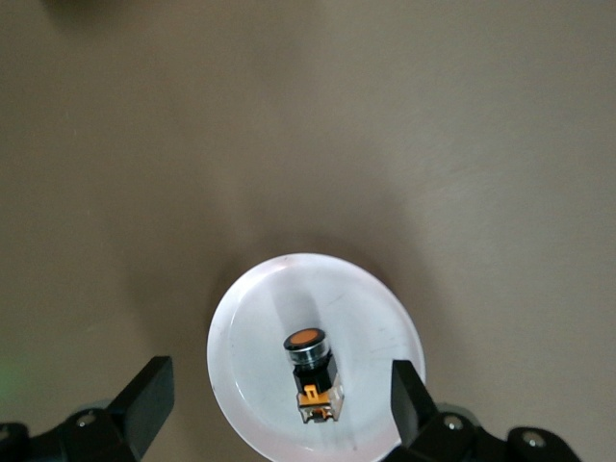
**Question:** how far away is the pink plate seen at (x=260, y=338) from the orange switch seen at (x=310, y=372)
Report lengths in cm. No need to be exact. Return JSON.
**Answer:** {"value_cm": 6}

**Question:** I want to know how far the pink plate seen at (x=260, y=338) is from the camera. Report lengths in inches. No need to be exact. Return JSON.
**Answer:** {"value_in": 13}

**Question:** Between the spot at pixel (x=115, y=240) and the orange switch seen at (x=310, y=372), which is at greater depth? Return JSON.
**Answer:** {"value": "spot at pixel (x=115, y=240)"}

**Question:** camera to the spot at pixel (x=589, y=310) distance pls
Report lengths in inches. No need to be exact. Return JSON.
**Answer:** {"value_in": 11}

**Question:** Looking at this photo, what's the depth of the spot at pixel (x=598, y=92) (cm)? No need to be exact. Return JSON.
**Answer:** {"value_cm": 26}

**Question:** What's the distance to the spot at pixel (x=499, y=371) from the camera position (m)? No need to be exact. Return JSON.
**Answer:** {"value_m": 0.29}

